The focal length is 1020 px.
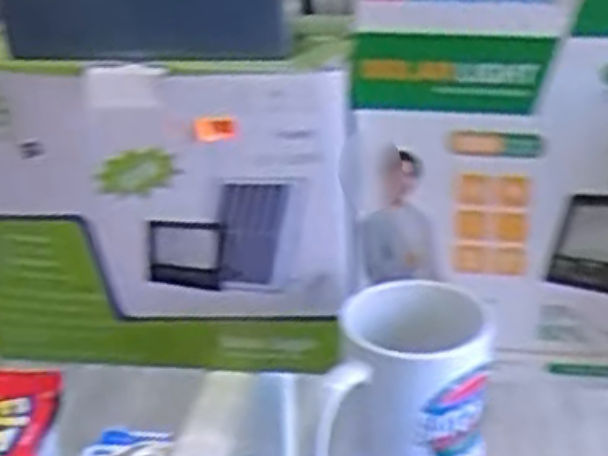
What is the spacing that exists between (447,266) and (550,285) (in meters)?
0.064

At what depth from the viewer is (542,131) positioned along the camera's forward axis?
57.2 centimetres

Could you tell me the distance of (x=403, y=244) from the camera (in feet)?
2.021

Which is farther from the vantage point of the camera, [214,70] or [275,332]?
[275,332]

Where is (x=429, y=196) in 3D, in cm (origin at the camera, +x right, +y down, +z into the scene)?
(7.4, -1.9, 60.0)

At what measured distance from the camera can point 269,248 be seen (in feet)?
2.021

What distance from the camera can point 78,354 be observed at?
0.671 meters

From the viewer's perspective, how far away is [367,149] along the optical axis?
59.4cm

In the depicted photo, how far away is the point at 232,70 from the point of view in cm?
57.3

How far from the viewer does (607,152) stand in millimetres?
567

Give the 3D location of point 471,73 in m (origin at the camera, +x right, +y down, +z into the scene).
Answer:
(0.092, -0.085, 0.563)

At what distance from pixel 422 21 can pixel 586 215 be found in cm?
14.6

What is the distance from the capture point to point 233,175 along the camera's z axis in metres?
0.591

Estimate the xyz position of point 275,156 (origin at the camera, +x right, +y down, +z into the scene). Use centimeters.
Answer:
(-1.6, -4.0, 58.5)

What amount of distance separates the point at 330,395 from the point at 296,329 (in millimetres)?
124

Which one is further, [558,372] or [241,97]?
[558,372]

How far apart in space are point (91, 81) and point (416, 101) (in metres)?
0.179

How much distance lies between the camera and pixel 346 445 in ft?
1.748

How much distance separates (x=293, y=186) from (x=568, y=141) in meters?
0.159

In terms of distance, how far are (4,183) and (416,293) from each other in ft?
0.818

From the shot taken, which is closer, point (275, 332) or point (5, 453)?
point (5, 453)
